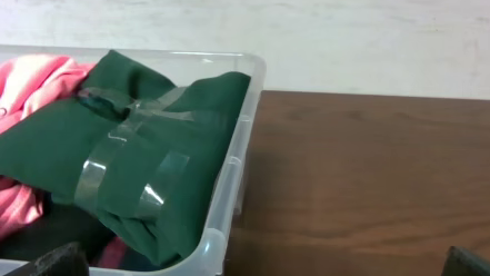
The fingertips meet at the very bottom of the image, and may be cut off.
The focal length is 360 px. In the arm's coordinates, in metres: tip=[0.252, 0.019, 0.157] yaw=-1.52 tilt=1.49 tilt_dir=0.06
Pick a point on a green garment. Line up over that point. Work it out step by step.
Green garment: at (161, 165)
Spot straight below the gripper: below the picture
Offset right in the picture ≈ -0.061 m
Offset up in the picture ≈ 0.107 m
Picture right, in the arm's axes = (cos(yaw), sin(yaw)) = (cos(-1.52), sin(-1.52)) = (0.051, -0.999)
Picture up, in the arm's axes = (-sin(yaw), cos(yaw)) = (0.999, 0.051)
Move = offset right · picture right + offset up · picture up = -0.061 · (0.051, -0.999) + 0.107 · (0.999, 0.051) = (0.104, 0.066) m
Goal = tip + move = (0.252, 0.019) + (0.104, 0.066) = (0.356, 0.085) m
Length of the move = √(0.104² + 0.066²) = 0.123 m
Lined up before the move (within 0.02 m)? 0.123 ≥ 0.02, so no
